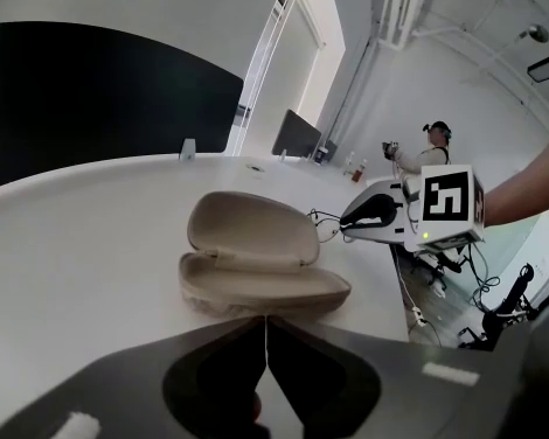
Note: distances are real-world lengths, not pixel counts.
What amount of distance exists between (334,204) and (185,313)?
0.539 metres

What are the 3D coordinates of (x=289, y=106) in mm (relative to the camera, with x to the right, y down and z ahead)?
(120, -903, 1287)

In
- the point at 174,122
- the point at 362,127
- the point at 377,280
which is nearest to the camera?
the point at 377,280

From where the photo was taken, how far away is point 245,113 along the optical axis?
932mm

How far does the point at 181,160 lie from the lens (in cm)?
41.6

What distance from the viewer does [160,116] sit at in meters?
0.316

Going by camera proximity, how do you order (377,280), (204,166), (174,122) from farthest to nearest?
(204,166) > (174,122) > (377,280)

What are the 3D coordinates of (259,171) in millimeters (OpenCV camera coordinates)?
(-48, -163, 580)

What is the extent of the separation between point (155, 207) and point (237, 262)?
16.4cm

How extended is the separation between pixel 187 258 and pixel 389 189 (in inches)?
10.77

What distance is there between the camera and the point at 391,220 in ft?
0.743

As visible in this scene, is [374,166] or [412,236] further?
[374,166]

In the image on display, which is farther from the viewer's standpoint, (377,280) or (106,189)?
(377,280)

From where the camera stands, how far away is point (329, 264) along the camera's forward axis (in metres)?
0.272

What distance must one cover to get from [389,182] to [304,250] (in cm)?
17.0

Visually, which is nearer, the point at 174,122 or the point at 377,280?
the point at 377,280

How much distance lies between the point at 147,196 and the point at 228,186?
173mm

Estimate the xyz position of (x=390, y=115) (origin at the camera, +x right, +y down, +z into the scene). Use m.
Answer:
(1.786, -1.637, 2.250)

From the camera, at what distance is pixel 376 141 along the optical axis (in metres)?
2.401

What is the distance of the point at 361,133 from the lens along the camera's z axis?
244.9cm

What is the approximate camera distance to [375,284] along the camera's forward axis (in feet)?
0.900

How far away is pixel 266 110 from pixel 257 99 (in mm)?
139

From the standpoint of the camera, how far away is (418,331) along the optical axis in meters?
1.278
